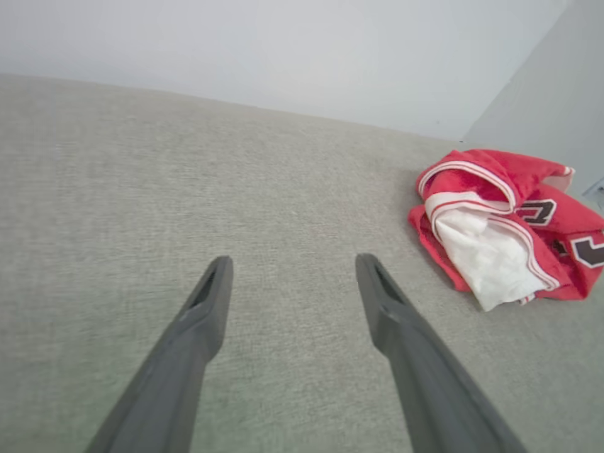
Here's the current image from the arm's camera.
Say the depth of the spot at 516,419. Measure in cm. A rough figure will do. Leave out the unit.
20
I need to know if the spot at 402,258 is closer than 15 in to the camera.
yes
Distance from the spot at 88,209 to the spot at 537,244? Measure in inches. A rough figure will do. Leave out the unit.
13
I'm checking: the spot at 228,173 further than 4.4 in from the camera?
yes
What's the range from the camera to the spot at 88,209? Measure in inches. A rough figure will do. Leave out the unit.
7
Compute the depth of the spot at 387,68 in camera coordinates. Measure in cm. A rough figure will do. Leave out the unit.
53
